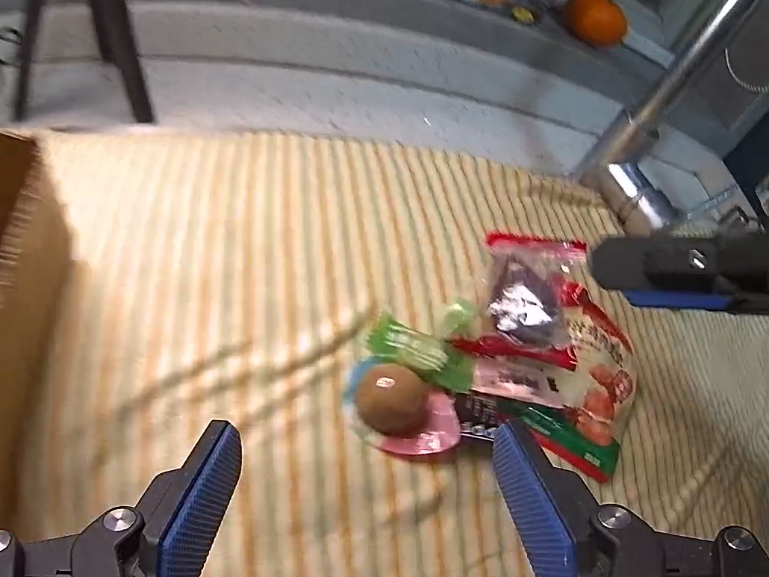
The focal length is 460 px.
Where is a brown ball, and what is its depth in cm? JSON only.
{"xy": [392, 397], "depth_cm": 17.0}
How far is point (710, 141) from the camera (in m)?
0.47
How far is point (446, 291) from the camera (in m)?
0.22
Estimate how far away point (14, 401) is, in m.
0.12
